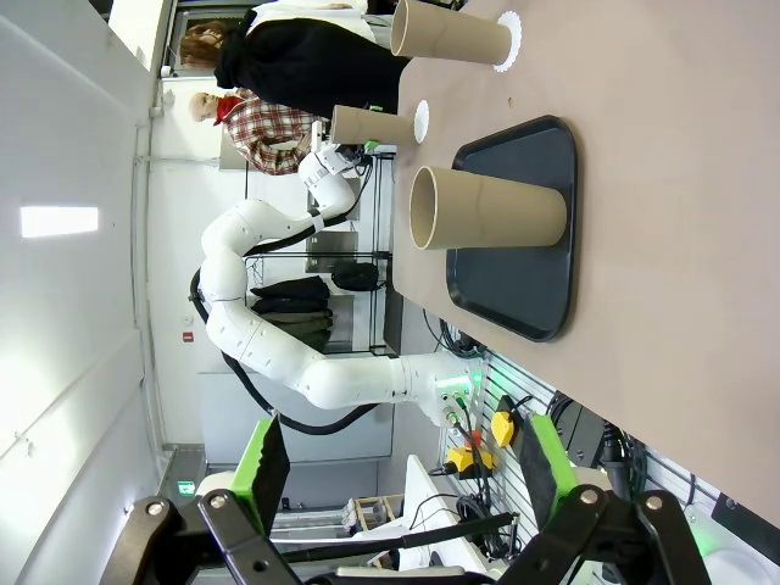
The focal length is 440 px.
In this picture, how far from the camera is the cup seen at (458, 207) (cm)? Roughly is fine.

Approx. 41 centimeters.

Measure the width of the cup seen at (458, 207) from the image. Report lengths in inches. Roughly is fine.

Approx. 3 inches.

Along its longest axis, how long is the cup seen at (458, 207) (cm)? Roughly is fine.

Approx. 17 centimeters.

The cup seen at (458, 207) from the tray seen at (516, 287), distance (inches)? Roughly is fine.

Approx. 8 inches.

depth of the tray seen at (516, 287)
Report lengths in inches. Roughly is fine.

Approx. 22 inches.

